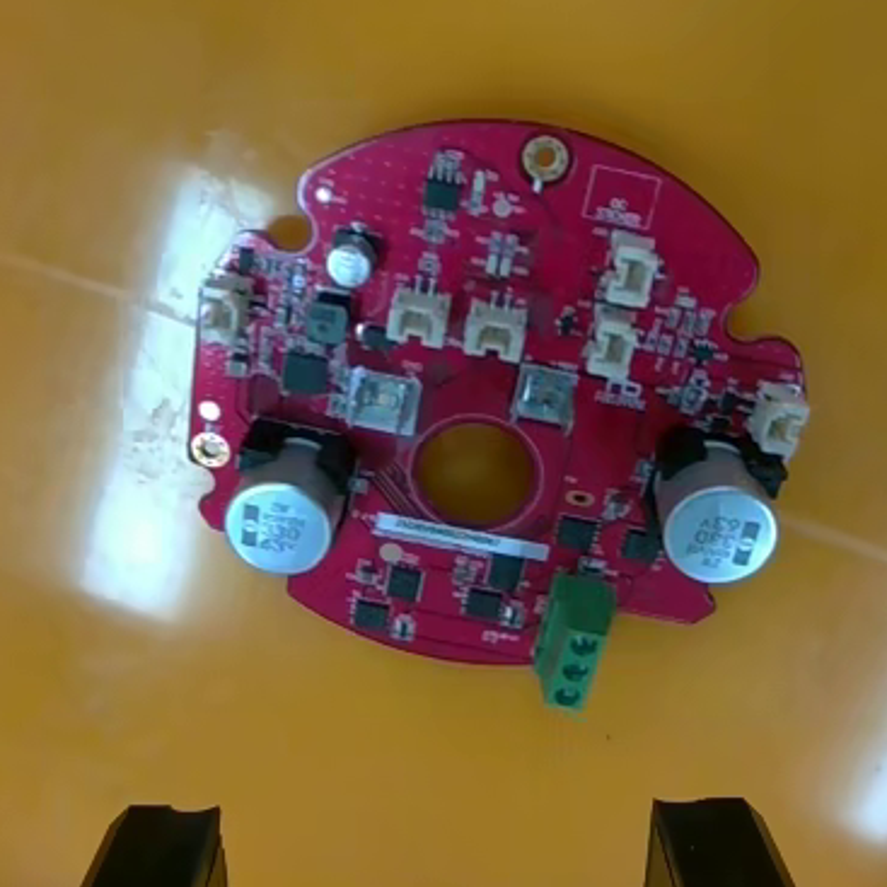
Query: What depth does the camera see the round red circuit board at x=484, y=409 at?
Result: 14.4 centimetres
